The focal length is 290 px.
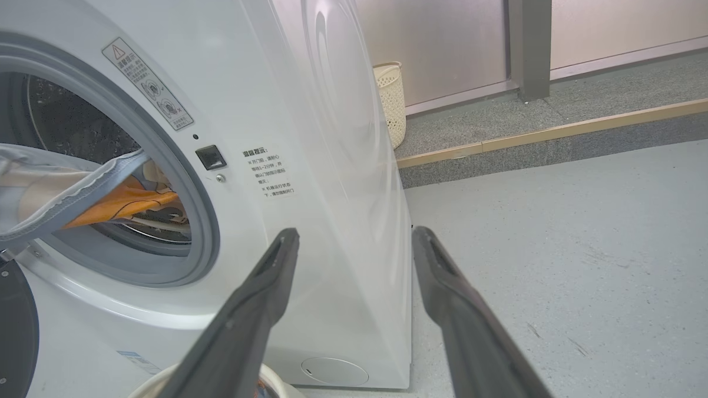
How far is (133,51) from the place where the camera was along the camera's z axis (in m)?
0.227

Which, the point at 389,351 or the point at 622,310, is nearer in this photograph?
the point at 389,351

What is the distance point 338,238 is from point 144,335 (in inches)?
18.32

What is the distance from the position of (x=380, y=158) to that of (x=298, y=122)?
0.322m

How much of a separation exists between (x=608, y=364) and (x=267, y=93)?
2.100 feet

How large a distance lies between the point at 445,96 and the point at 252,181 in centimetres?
112.5

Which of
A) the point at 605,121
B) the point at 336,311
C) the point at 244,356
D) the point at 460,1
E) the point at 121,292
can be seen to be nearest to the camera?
the point at 244,356

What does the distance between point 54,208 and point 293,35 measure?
290mm

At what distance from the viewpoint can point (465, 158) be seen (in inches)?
37.01

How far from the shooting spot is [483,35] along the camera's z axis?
1055 millimetres

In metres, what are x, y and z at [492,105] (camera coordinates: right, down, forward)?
(0.527, -0.359, 1.094)

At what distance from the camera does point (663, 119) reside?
0.757m

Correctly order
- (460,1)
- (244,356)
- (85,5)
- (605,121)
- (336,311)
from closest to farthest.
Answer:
(244,356)
(85,5)
(336,311)
(605,121)
(460,1)

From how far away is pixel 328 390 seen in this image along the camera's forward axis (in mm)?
524

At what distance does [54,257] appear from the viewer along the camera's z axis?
1.440 feet

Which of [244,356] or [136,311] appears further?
[136,311]

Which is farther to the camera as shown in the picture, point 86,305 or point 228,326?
point 86,305

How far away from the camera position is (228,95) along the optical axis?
0.720 ft

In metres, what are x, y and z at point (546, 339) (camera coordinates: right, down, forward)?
(0.347, 0.254, 0.515)

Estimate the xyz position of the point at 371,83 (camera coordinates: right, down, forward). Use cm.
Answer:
(3.6, -23.3, 58.1)

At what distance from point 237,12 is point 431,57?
3.615 ft

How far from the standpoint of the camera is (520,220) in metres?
0.761

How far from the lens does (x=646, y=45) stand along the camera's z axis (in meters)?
0.990
